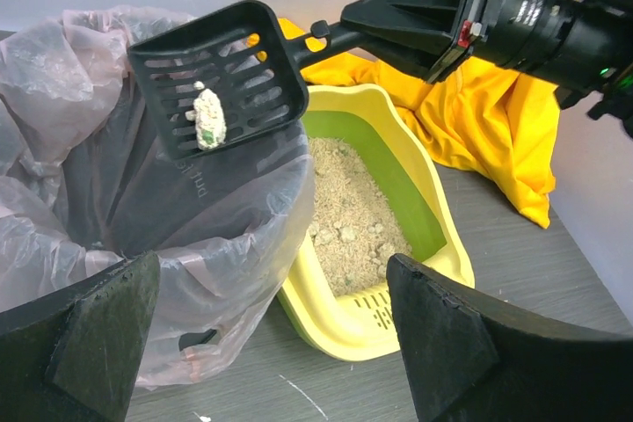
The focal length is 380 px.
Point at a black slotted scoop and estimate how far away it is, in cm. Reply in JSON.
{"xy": [197, 53], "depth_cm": 29.2}
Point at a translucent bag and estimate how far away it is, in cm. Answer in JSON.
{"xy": [60, 198], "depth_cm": 32.7}
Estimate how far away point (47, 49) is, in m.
0.252
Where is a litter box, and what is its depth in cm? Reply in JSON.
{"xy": [345, 324], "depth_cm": 39.5}
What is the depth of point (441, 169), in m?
0.745
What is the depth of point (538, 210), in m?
0.741
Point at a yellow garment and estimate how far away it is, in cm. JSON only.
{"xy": [482, 118], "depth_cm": 70.9}
